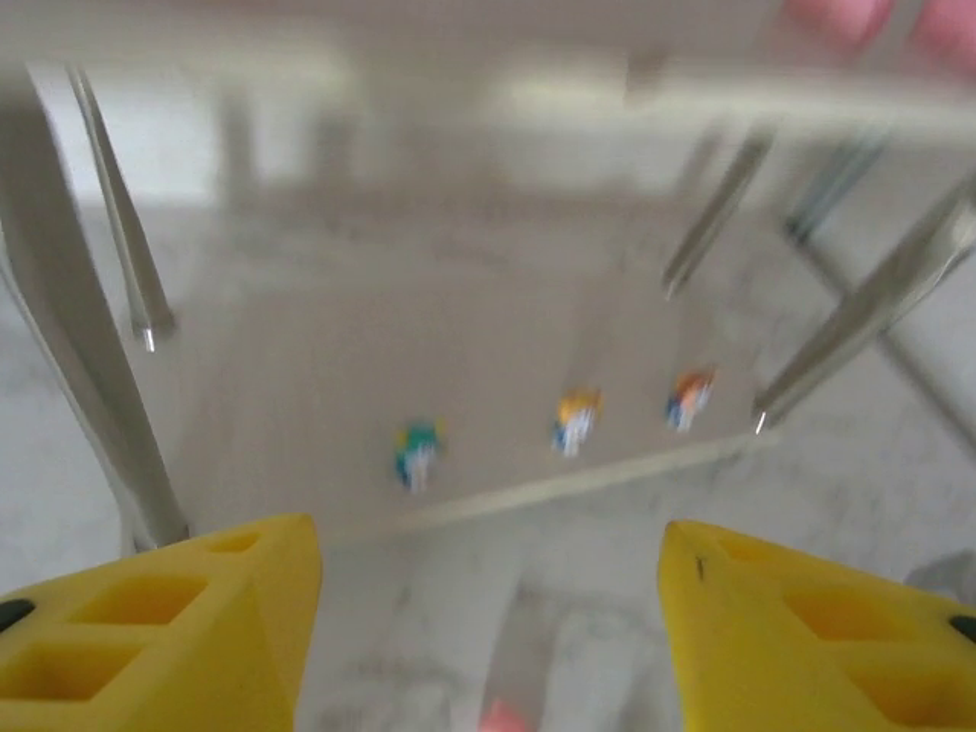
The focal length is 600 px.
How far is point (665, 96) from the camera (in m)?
0.184
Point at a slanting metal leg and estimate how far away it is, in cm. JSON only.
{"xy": [46, 260], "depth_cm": 16.6}
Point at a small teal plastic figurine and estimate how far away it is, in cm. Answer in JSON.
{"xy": [421, 438], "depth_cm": 35.8}
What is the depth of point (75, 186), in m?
0.552
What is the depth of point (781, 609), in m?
0.066
